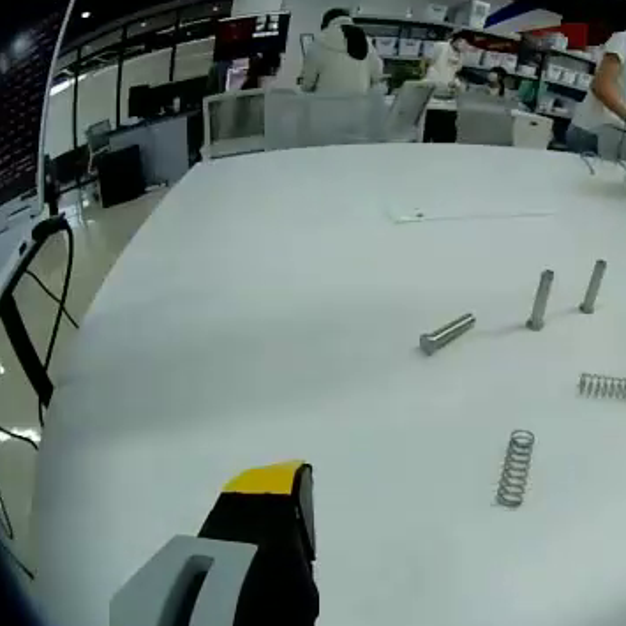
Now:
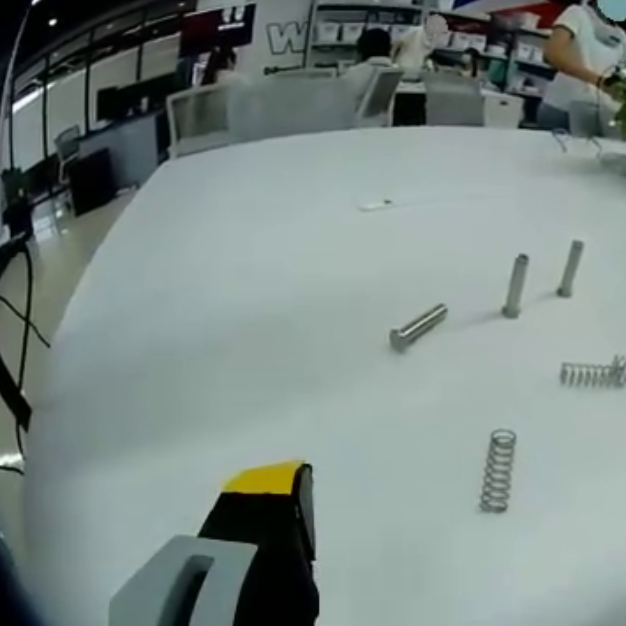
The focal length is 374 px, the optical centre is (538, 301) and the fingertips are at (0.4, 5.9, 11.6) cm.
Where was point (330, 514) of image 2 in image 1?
[342, 509]
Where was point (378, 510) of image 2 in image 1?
[394, 505]
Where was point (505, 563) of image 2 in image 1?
[516, 559]
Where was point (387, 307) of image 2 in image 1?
[413, 316]
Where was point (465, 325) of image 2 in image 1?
[491, 335]
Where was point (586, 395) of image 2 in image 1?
[603, 406]
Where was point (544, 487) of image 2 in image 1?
[559, 492]
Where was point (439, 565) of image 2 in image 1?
[452, 559]
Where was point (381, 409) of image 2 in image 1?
[405, 410]
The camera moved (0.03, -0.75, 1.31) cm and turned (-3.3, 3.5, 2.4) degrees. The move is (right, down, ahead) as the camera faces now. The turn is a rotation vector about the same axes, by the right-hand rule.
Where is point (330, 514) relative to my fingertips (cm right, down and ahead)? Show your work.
Same point in image 1: (342, 509)
Lens distortion: too large to triangulate
Estimated depth ≈ 15.6 cm
Right of the camera ≈ -11.3 cm
Down from the camera ≈ 11.6 cm
From the fingertips = (right, down, depth) - fingertips = (-11.3, 11.6, 15.6) - (0.4, 5.9, 11.6) = (-11.7, 5.7, 4.0) cm
Between the fingers? no
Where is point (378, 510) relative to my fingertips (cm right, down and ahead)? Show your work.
Same point in image 1: (394, 505)
Lens distortion: too large to triangulate
Estimated depth ≈ 16.7 cm
Right of the camera ≈ -8.7 cm
Down from the camera ≈ 11.4 cm
From the fingertips = (right, down, depth) - fingertips = (-8.7, 11.4, 16.7) - (0.4, 5.9, 11.6) = (-9.1, 5.5, 5.1) cm
Between the fingers? no
